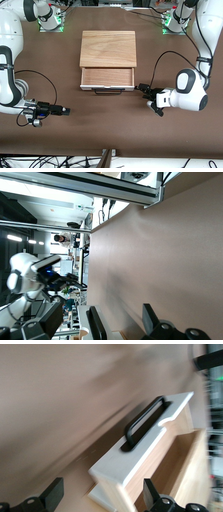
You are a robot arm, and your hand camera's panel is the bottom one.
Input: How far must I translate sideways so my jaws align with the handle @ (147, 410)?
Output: Best guess: 8.1 centimetres to the right.
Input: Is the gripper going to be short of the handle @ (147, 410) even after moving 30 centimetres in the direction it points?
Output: No
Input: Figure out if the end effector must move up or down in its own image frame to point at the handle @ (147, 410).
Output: Should be up.
